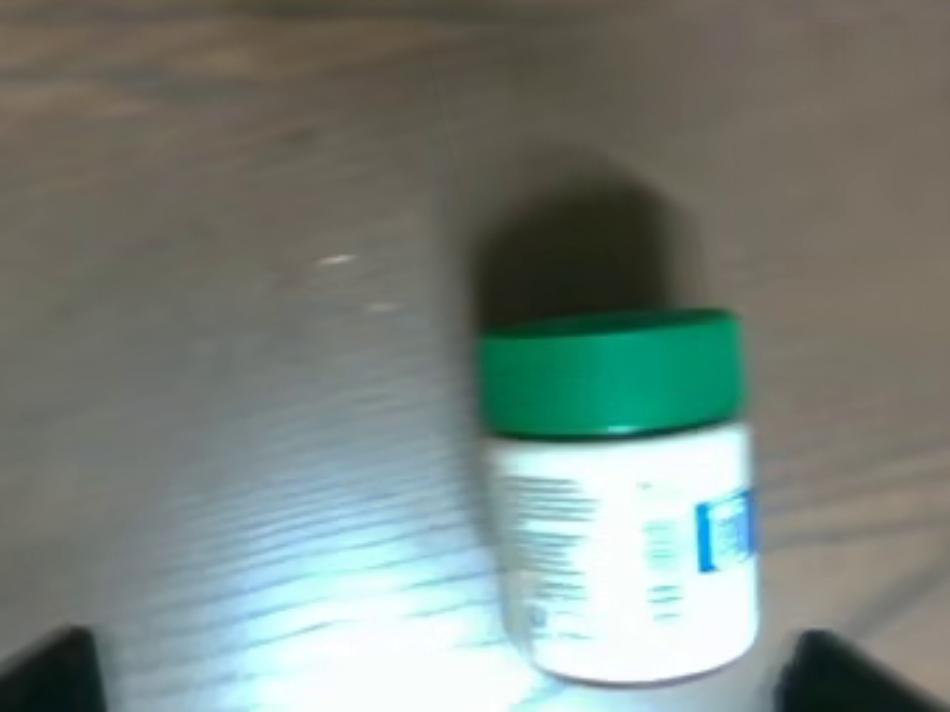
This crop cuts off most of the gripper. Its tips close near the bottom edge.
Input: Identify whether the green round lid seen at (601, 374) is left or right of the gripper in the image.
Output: right
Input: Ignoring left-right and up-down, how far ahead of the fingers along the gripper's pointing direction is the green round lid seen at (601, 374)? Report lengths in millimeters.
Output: 110 mm
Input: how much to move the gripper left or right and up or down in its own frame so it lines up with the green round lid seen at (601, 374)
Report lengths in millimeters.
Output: right: 37 mm; down: 21 mm
